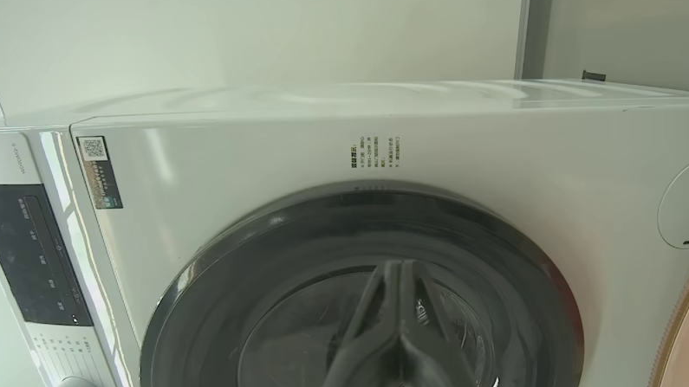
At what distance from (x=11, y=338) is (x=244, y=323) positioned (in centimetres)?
144.6

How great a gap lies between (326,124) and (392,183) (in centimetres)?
8.0

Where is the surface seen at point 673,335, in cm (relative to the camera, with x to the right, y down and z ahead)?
(34.8, 14.7, 38.8)

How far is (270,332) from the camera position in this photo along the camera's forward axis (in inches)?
18.75

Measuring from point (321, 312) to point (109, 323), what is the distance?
0.229 m

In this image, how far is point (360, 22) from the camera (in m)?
1.020

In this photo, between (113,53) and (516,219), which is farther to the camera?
(113,53)

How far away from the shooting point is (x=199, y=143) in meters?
0.427

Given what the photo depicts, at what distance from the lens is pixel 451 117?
1.353 feet

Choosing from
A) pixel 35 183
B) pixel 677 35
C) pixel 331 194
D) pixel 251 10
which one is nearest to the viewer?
pixel 331 194

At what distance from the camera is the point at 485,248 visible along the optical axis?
41.3 cm

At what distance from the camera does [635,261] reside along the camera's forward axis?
44.2 cm

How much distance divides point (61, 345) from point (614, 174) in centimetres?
64.3

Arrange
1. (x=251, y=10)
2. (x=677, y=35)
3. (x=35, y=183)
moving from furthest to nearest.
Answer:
(x=251, y=10) → (x=677, y=35) → (x=35, y=183)

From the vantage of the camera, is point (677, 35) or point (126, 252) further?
point (677, 35)

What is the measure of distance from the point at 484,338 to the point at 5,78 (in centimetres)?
115.7

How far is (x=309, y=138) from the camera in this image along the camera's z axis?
1.382 feet

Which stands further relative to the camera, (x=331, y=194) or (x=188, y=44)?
(x=188, y=44)

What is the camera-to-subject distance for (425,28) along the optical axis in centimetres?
101.7

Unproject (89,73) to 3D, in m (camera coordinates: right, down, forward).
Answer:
(-0.543, -0.253, 1.079)

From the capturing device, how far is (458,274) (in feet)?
1.444

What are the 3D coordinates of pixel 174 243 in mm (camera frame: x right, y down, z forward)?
(-163, 51, 451)

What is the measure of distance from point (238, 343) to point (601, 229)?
41.4 centimetres
